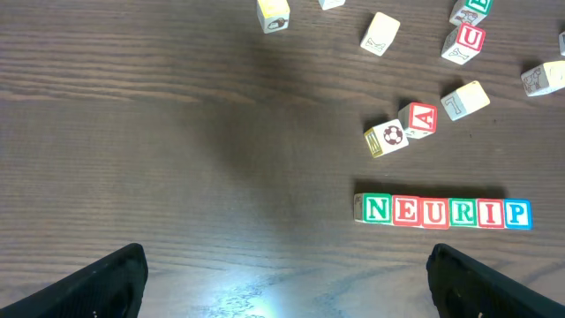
can u tell if the red-faced cube @ (418, 114) is left or right of gripper
Answer:
That's right.
How far forward of the tool tip is the red-faced cube @ (418, 114), along the tool axis? A rough figure will do.
Answer:
22 cm forward.
